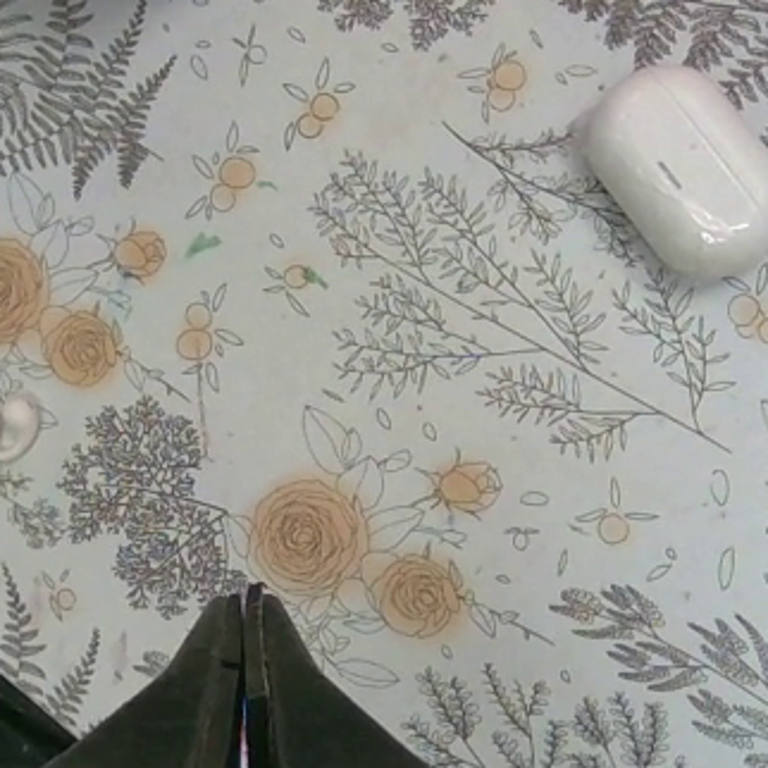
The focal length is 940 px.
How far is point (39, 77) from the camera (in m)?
0.34
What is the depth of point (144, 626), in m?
0.33
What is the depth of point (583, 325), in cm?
29.6
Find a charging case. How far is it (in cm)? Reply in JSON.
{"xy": [669, 146], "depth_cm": 26.8}
